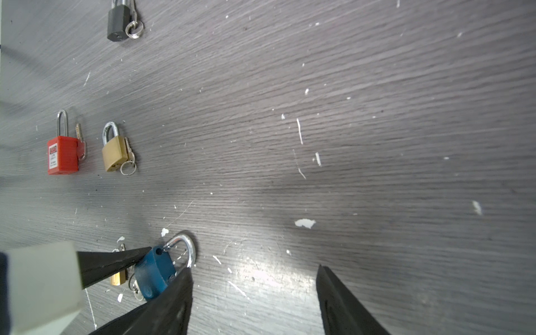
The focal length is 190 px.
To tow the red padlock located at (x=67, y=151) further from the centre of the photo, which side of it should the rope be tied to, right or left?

left

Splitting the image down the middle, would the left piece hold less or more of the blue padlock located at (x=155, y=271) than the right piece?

more

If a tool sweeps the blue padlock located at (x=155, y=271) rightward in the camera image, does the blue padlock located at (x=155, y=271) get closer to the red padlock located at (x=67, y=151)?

no

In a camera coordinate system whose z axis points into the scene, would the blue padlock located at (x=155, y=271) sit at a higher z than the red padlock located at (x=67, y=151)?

no

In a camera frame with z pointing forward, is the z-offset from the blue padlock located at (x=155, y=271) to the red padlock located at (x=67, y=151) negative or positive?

positive

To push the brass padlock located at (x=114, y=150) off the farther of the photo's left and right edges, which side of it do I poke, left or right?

left

